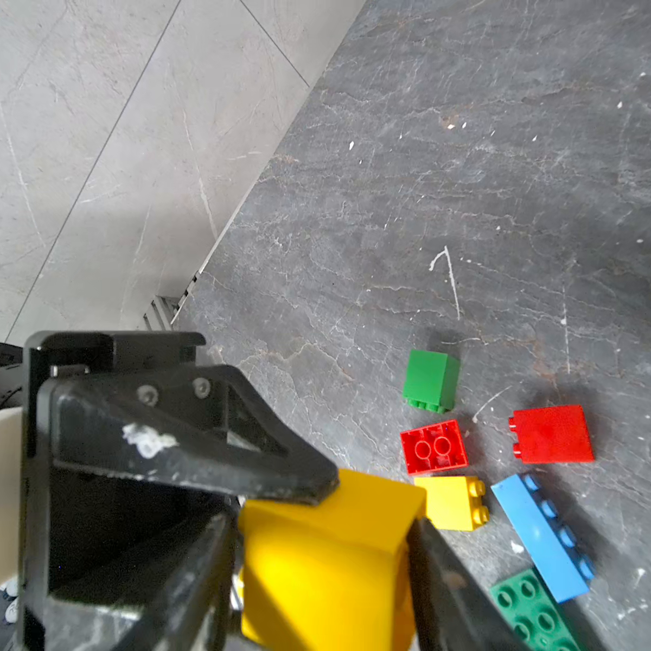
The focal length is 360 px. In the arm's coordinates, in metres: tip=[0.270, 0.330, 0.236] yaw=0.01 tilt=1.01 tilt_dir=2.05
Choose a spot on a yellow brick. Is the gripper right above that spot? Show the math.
Yellow brick: at (331, 575)
Going straight down, the gripper lands at: (497, 507)
Gap right in the picture ≈ 0.008 m, after correcting for the viewing angle (in raw pixels, the point is left of the landing spot)
Gap up in the picture ≈ -0.006 m
Picture right, in the arm's axes = (cos(yaw), sin(yaw)) = (cos(0.01), sin(0.01)) = (1.000, 0.010)
Picture up, in the arm's axes = (-sin(yaw), cos(yaw)) = (-0.010, 1.000)
Move = gap right × picture right + gap up × picture up = 0.008 × (1.000, 0.010) + (-0.006) × (-0.010, 1.000) = (0.008, -0.006) m
Target = tip + move = (0.270, 0.330) + (0.008, -0.006) = (0.278, 0.324) m
Distance to move = √(0.008² + (-0.006)²) = 0.010 m
Lined up (within 0.02 m)? 0.010 < 0.02, so yes
